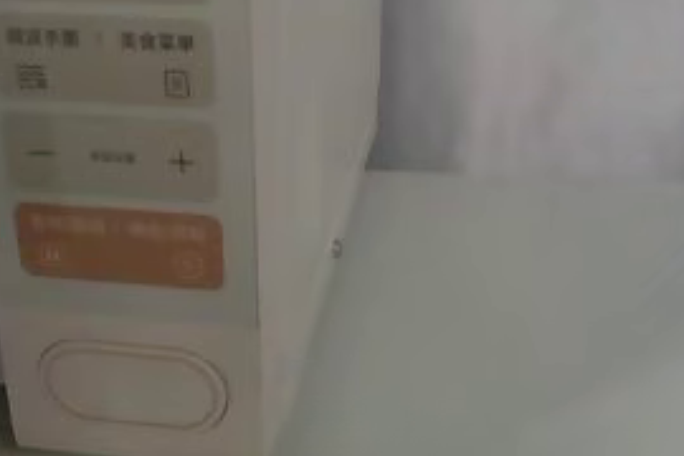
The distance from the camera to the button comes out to 11.5 inches.
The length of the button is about 2.2 inches.
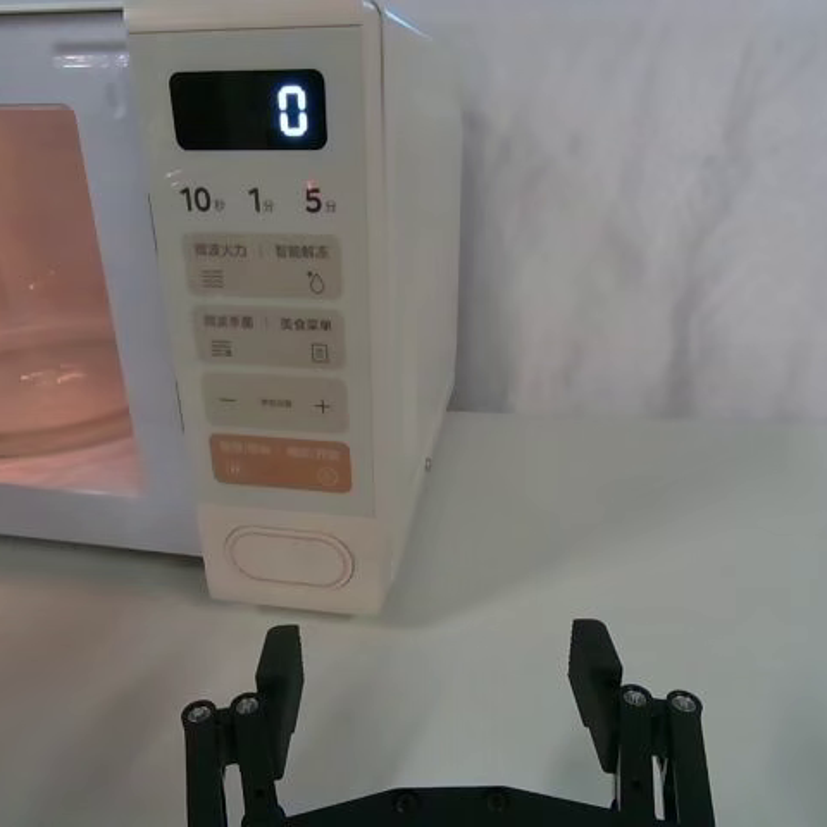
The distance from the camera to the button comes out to 11.6 inches.
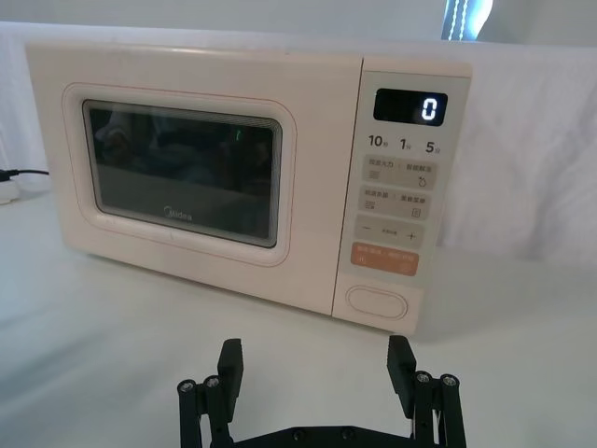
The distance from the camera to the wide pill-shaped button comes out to 13.7 inches.
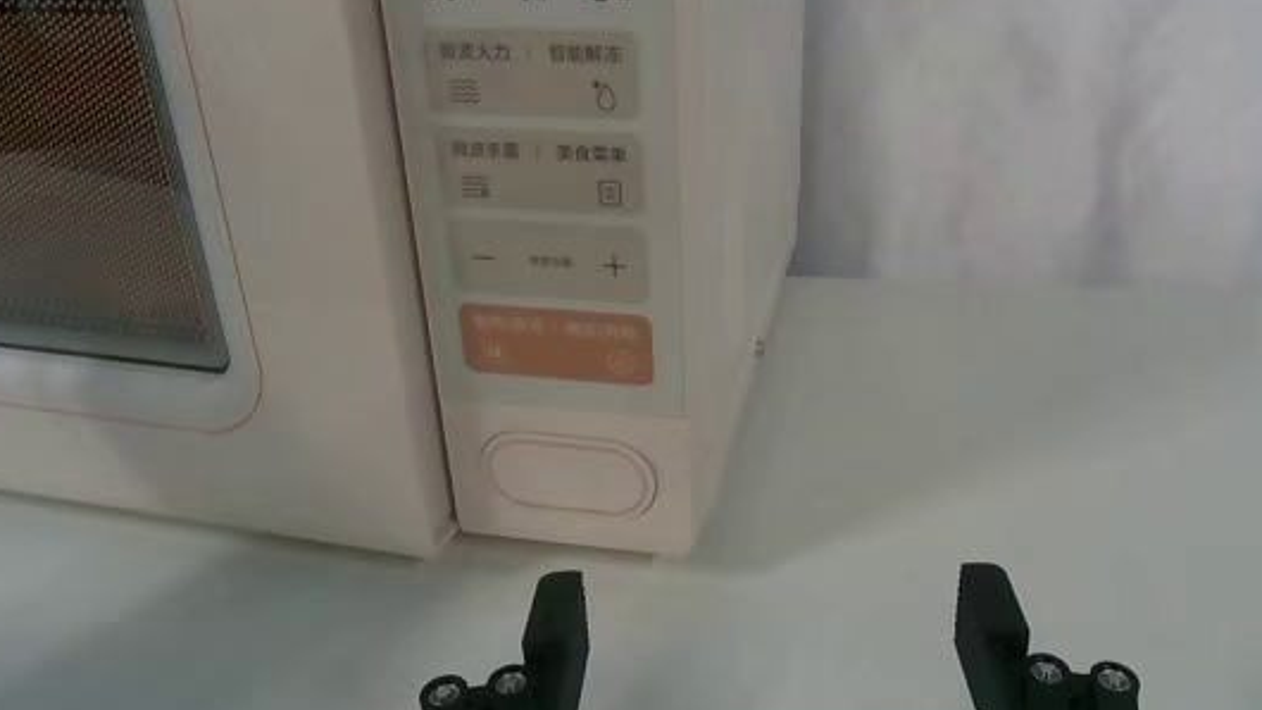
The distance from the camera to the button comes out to 11.7 inches.
